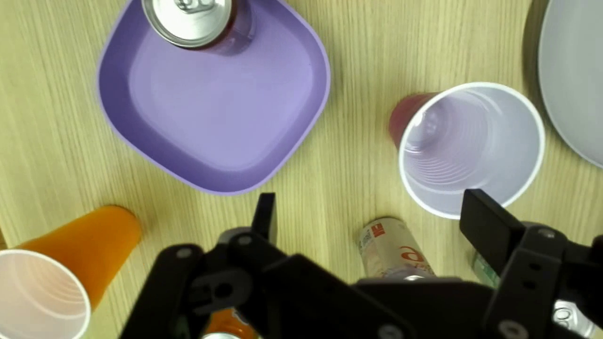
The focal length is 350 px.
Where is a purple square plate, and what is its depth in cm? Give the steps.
Position in the image: (214, 113)
Endpoints: (99, 97), (327, 97)
Apparent size = 327 - 99 = 228 px
Real size: about 20.5 cm
Depth = focal length * real size / apparent size = 350 * 20.5 / 228 = 31.5 cm
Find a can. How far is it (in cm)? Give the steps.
Position in the image: (392, 255)
Endpoints: (362, 260), (417, 244)
Apparent size = sqrt((417 - 362)^2 + (260 - 244)^2) = 57 px
Real size: about 5.4 cm
Depth = focal length * real size / apparent size = 350 * 5.4 / 57 = 33.2 cm
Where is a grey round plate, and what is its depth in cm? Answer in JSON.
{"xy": [570, 50], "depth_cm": 31.3}
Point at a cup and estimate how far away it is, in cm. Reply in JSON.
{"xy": [468, 128], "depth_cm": 30.9}
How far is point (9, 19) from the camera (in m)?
0.316
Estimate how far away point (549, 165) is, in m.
0.347
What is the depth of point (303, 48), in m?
0.317
